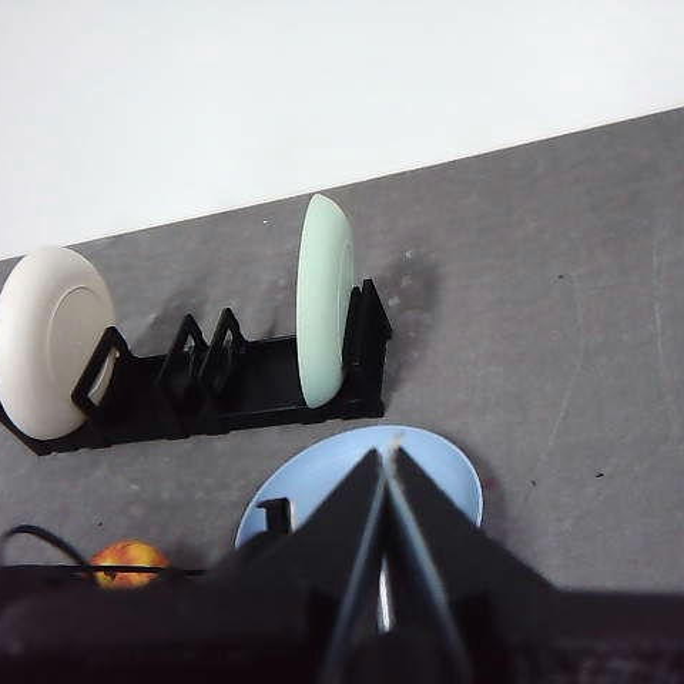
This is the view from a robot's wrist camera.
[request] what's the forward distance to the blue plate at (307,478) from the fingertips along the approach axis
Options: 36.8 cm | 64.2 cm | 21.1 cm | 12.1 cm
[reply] 36.8 cm
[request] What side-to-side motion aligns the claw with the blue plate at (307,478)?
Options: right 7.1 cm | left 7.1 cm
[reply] left 7.1 cm
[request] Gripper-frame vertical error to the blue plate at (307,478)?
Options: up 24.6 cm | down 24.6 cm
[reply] down 24.6 cm
